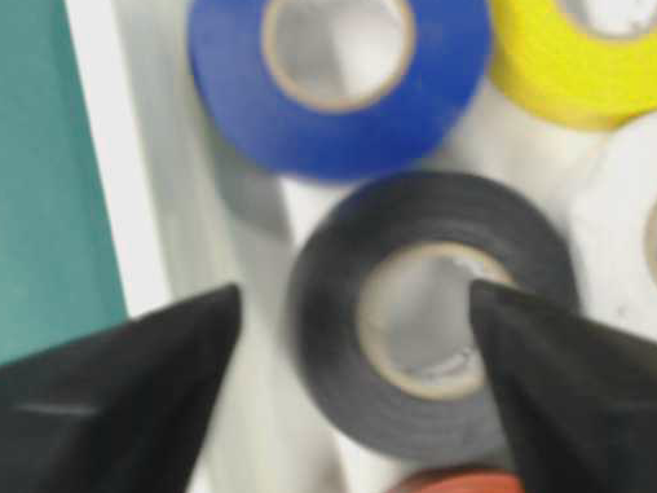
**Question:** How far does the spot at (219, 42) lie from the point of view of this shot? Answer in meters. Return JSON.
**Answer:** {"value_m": 0.201}

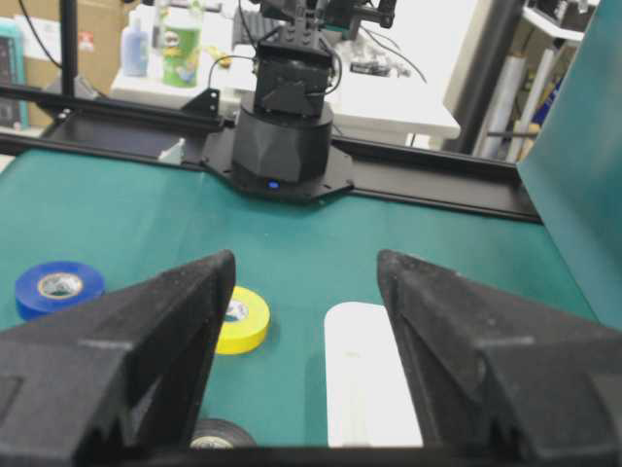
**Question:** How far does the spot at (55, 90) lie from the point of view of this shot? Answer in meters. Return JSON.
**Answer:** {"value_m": 0.997}

